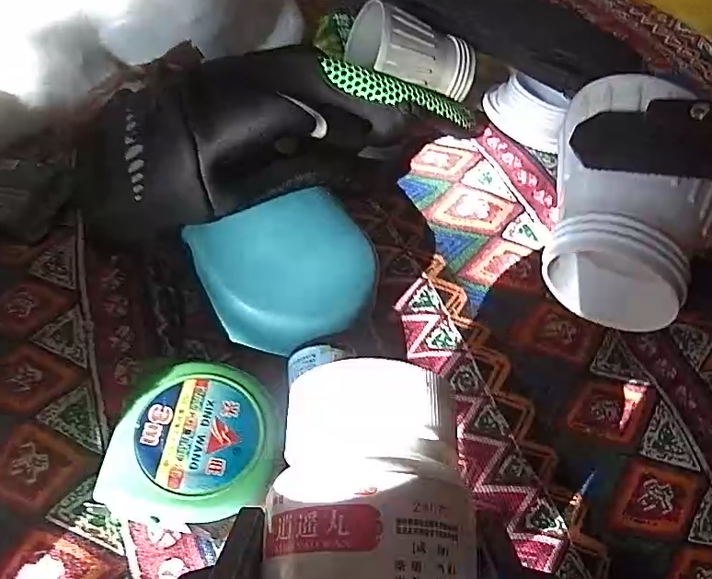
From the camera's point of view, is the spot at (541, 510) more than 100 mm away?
Yes.

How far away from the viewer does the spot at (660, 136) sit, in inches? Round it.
5

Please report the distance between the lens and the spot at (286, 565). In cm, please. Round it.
9

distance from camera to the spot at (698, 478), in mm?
187

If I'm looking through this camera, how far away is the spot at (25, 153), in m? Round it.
0.28

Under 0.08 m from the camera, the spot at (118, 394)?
No.

